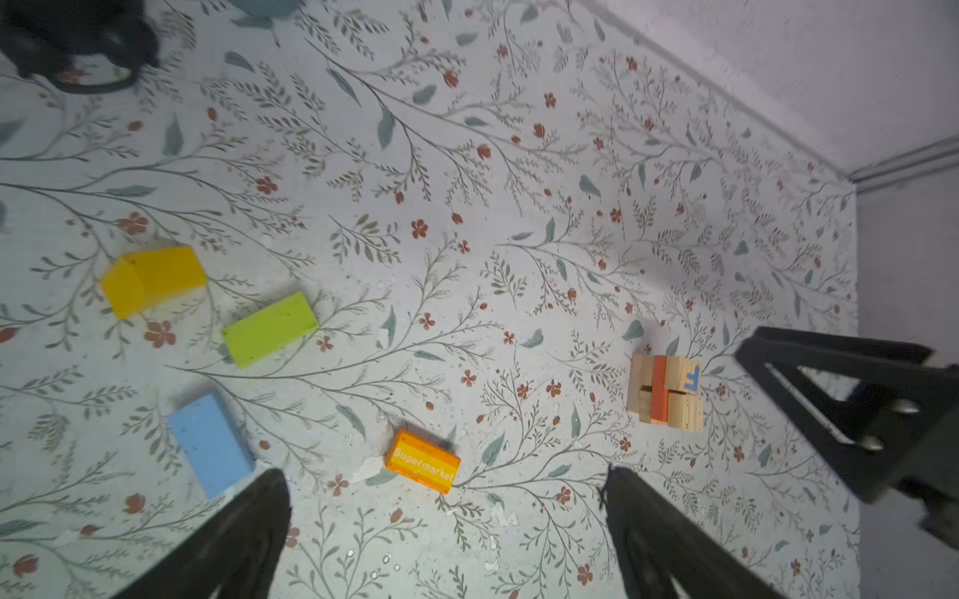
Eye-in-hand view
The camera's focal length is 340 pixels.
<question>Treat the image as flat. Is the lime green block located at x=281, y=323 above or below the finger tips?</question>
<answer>Above</answer>
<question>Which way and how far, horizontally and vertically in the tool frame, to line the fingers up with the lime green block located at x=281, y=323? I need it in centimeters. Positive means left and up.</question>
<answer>[+12.4, -4.2]</answer>
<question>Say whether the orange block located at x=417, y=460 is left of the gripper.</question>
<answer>Yes</answer>
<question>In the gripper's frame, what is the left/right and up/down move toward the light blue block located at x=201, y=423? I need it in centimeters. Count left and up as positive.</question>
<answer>[+16.8, -8.7]</answer>
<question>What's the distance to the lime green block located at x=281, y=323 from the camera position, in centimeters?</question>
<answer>25.1</answer>
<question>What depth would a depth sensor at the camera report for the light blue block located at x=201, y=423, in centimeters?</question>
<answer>22.9</answer>
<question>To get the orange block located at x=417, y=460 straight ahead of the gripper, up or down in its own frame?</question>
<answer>down</answer>
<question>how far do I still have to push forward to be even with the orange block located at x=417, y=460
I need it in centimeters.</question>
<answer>12.7</answer>
